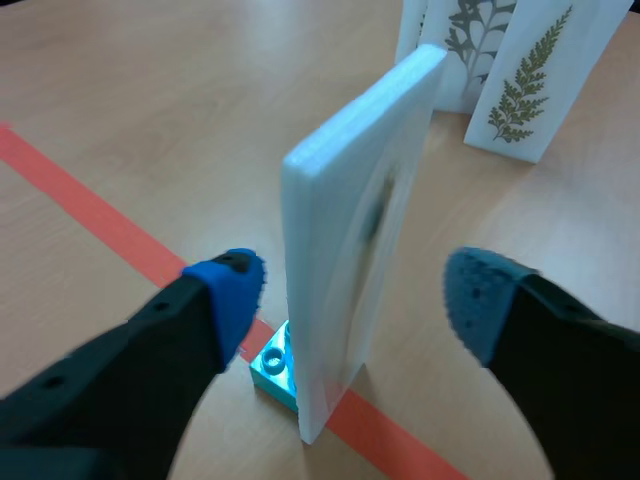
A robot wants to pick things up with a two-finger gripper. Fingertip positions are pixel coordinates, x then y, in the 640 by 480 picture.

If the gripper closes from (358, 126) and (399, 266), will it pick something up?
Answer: No

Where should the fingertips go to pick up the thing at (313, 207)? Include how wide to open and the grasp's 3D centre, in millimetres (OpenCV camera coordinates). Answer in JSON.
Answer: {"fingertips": [[220, 304], [465, 137]], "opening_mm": 83, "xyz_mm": [10, -10, 96]}

